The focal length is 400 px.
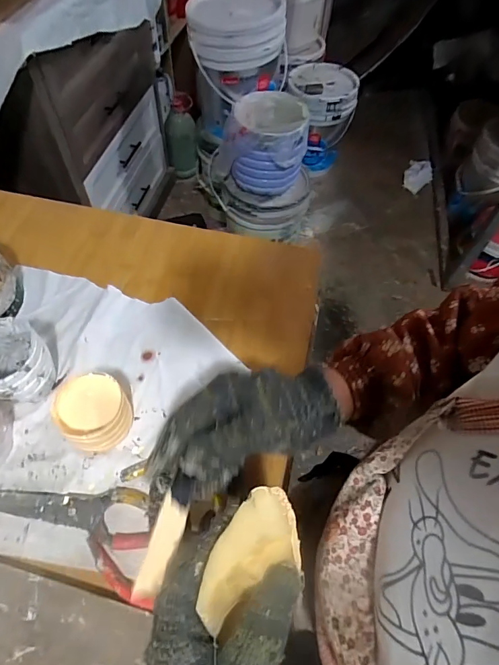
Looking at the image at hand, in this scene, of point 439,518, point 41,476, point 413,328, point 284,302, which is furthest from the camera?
point 284,302

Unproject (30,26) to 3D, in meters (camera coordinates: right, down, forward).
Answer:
(-0.447, -0.625, 0.778)

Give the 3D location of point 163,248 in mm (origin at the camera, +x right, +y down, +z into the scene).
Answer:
(-116, -114, 526)

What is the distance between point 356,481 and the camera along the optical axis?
26.0cm

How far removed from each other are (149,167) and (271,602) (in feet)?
5.282

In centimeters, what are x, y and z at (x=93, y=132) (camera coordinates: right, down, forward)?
(-46.5, -59.9, 115.1)

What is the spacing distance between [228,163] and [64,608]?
1.209 meters

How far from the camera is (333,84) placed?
1.620 meters

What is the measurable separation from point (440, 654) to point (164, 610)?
0.450 feet

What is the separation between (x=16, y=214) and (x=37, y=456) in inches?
13.71

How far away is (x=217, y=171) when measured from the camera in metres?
1.289

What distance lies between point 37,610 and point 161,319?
293 mm

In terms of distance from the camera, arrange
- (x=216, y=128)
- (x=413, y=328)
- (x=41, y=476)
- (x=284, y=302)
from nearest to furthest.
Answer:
(x=413, y=328)
(x=41, y=476)
(x=284, y=302)
(x=216, y=128)

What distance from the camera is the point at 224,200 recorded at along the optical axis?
1309mm

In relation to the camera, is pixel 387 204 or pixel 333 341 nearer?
pixel 333 341

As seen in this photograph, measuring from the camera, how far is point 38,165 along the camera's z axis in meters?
1.012

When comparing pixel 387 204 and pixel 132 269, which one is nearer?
pixel 132 269

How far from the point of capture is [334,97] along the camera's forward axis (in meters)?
1.590

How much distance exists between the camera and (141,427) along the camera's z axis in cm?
40.6

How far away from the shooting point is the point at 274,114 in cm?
113.9

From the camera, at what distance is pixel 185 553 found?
0.770 ft

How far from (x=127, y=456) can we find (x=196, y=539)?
171 mm

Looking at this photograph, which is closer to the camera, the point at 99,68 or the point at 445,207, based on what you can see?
the point at 99,68
